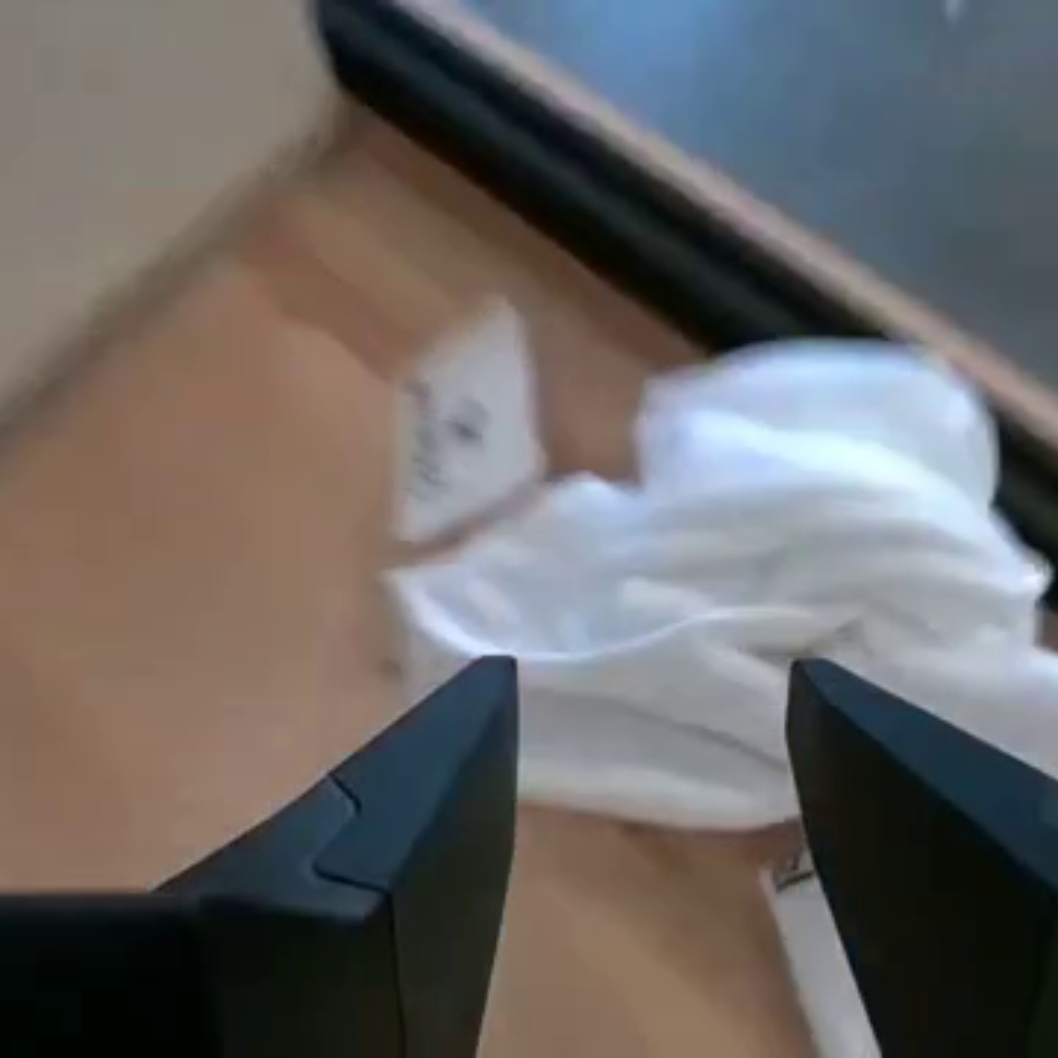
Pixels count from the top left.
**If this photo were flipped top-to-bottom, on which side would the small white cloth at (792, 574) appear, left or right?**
Right

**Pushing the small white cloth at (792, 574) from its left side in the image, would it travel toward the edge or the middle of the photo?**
The edge

